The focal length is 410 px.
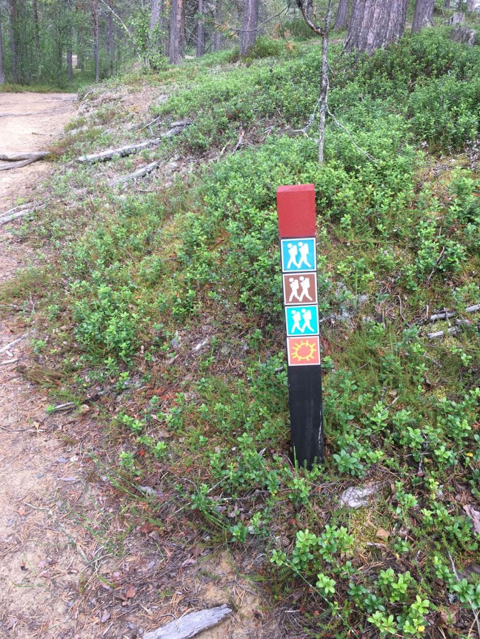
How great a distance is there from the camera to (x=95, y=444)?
4.26 metres

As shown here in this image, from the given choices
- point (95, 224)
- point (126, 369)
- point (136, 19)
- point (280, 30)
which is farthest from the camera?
point (136, 19)

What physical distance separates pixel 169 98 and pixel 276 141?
5.96m

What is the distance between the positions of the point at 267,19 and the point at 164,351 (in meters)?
4.47

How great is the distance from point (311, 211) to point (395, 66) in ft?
25.1

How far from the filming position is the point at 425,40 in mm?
8836

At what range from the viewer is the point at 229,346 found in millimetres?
4598

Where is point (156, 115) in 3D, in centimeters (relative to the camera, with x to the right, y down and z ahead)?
(-231, -564, 1127)

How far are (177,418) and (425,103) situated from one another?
251 inches

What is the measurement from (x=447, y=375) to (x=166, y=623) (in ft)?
9.73

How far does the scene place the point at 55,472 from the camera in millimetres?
4059

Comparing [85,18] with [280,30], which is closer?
[280,30]

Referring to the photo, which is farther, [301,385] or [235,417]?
[235,417]

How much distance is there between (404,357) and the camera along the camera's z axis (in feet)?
12.6

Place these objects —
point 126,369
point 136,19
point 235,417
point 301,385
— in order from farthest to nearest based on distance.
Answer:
point 136,19 > point 126,369 > point 235,417 > point 301,385

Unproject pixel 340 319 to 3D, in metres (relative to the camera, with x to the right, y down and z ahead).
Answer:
(1.07, 0.00, 4.31)

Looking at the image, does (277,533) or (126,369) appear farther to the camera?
(126,369)

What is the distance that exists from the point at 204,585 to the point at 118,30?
184ft

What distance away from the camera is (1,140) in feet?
45.6

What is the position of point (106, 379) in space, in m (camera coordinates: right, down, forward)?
(-1.57, 0.71, 4.79)

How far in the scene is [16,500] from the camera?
382 cm

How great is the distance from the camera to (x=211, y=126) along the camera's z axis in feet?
28.5

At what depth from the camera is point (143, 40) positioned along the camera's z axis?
1697 centimetres
